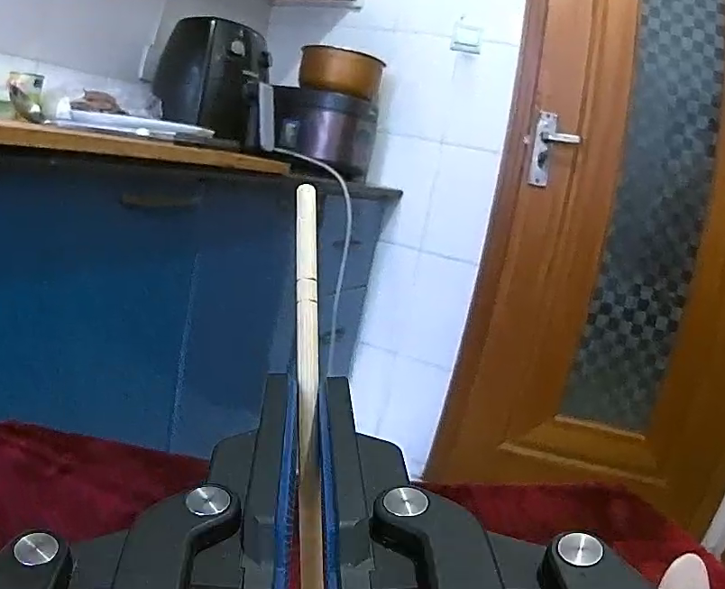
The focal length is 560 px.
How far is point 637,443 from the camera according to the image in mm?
1298

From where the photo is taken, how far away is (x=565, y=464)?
1348mm

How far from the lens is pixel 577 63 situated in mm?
1203

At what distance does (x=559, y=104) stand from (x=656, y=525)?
1081 mm

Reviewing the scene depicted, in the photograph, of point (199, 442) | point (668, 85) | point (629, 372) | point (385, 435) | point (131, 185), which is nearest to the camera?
point (131, 185)

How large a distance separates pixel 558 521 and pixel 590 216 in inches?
39.99

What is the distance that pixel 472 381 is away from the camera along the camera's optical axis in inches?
55.70

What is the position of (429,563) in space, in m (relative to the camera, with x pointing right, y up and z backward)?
(0.010, -0.037, -0.070)

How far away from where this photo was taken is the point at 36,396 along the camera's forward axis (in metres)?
0.60

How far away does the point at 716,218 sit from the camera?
1.17 meters

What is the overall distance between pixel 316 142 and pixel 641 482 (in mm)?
1230

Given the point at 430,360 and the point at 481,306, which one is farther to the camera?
the point at 430,360

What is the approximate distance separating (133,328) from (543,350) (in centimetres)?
98.3

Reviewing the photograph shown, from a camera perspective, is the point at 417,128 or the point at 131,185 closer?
the point at 131,185

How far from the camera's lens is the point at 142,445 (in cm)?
82.9

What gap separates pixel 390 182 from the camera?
1.52 metres

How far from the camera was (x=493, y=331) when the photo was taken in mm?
1369

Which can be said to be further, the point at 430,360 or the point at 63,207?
the point at 430,360

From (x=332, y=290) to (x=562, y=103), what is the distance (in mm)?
723

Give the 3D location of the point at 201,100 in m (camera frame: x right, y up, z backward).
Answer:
(-0.314, 0.379, -1.014)

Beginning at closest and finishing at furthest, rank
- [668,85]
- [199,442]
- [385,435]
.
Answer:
[199,442]
[668,85]
[385,435]

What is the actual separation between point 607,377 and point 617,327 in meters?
0.13

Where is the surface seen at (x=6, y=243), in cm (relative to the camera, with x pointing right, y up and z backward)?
(-38.2, 4.8, -51.1)
